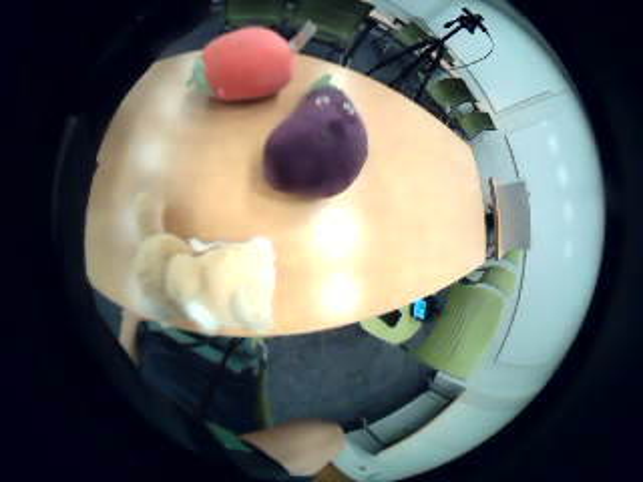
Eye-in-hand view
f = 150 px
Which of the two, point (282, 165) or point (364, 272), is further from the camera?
point (364, 272)
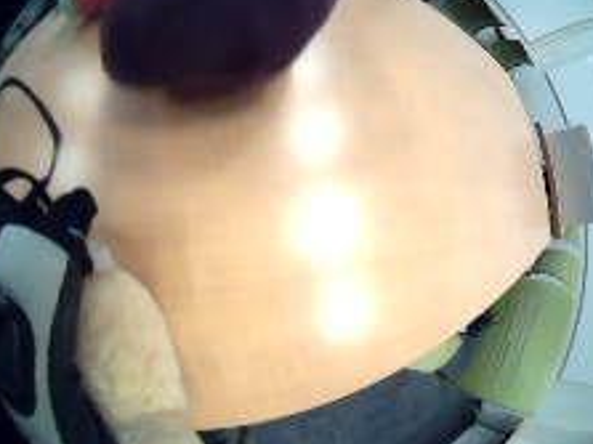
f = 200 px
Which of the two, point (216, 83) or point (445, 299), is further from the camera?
point (445, 299)
